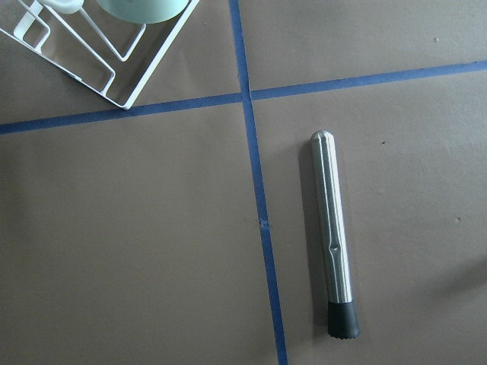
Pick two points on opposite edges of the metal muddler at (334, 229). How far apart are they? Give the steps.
Actual span ≈ 20.8 cm
Endpoints: (325, 131), (344, 338)
Apparent span = √((344 - 325)² + (338 - 131)²) = 208 px
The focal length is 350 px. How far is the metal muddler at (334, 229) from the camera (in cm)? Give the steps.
Depth = focal length · actual span / apparent span = 350 · 20.8 / 208 = 35.0 cm
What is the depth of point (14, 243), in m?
0.359
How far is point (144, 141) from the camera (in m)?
0.362
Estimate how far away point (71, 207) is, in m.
0.361
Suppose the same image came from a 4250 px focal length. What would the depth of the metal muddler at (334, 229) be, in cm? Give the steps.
Depth = focal length · actual span / apparent span = 4250 · 20.8 / 208 = 425.0 cm
